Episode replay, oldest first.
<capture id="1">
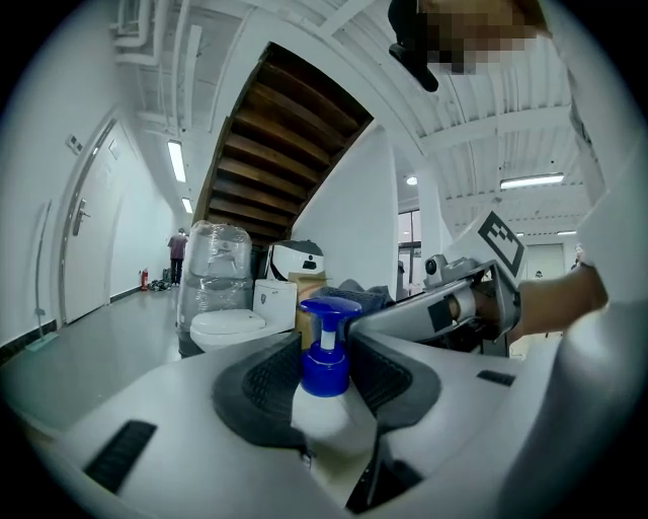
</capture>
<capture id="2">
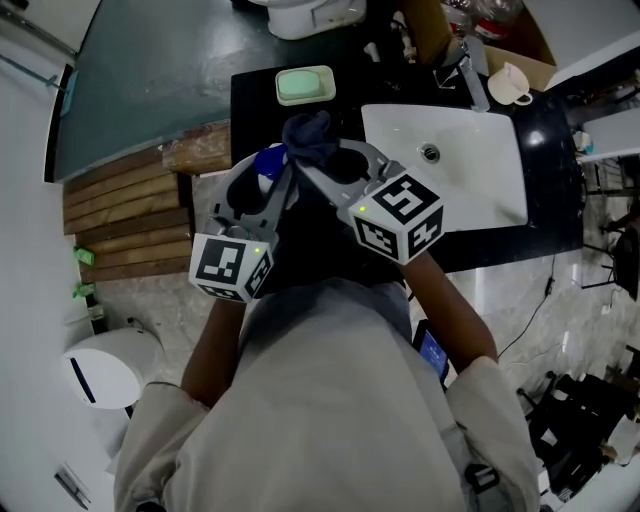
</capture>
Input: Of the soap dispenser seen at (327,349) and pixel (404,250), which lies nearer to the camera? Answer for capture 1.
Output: the soap dispenser seen at (327,349)
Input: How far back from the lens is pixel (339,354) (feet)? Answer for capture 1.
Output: 0.3 feet
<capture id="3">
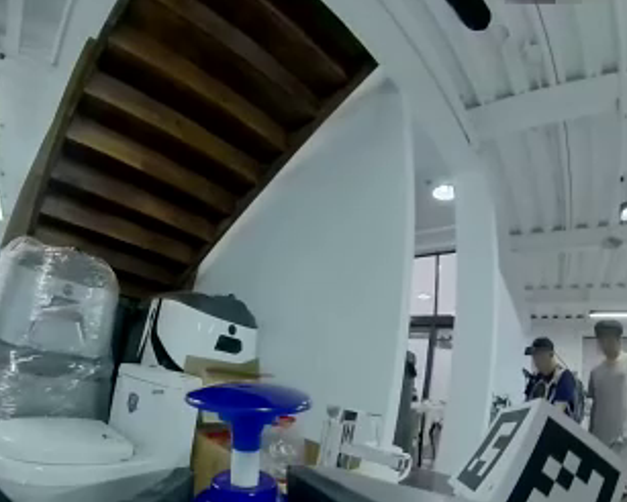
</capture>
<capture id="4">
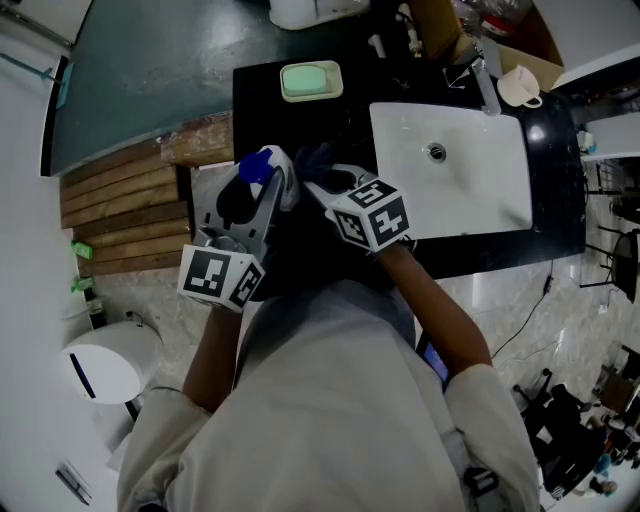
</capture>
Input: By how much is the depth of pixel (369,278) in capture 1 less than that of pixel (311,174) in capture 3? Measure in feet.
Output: 2.2 feet
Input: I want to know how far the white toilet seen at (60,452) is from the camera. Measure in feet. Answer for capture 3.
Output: 1.7 feet
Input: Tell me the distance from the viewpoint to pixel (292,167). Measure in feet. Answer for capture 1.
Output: 5.2 feet
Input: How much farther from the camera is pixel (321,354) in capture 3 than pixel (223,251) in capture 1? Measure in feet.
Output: 1.1 feet
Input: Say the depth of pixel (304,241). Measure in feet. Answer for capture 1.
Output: 5.0 feet
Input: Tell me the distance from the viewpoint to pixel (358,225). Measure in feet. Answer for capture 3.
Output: 5.2 feet
